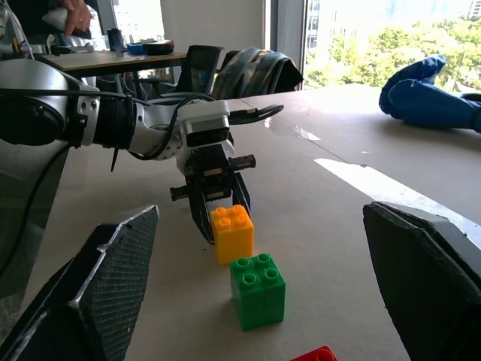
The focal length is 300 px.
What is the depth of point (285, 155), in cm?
47.2
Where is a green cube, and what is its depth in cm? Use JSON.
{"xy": [258, 285], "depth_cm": 19.6}
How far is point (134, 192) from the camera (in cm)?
37.4
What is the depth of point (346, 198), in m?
0.36
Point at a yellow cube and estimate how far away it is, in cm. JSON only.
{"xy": [233, 227], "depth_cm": 25.2}
